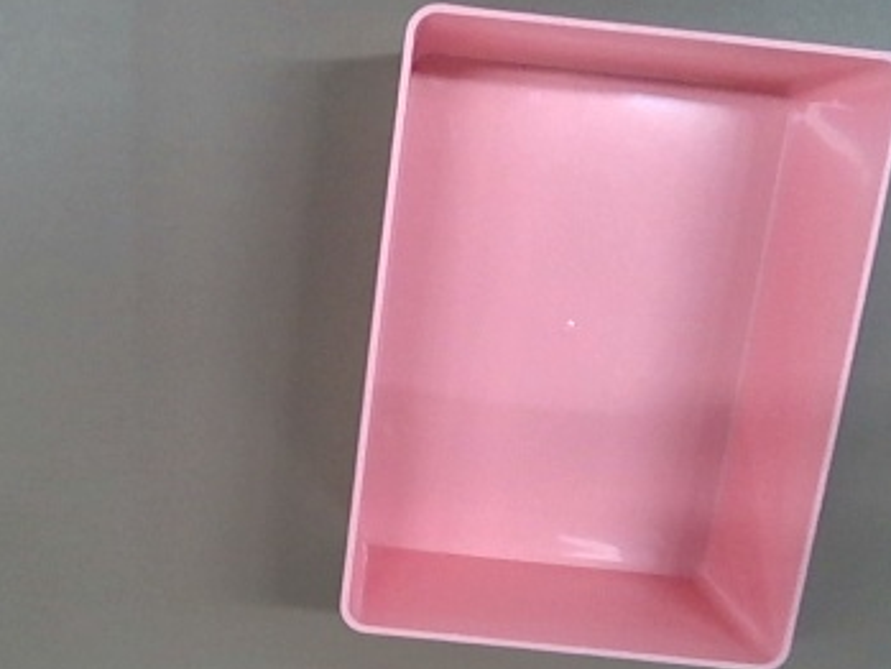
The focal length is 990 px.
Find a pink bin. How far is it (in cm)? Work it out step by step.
Pixel: (631, 210)
Opposite edges: (376, 314), (848, 366)
Span in the image = sqrt((848 - 376)**2 + (366 - 314)**2) = 475 px
True span ~ 25.4 cm
Depth = focal length * true span / span in the image = 990 * 25.4 / 475 = 52.9 cm
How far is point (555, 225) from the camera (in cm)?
58.1
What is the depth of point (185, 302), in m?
0.597
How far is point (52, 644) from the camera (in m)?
0.642
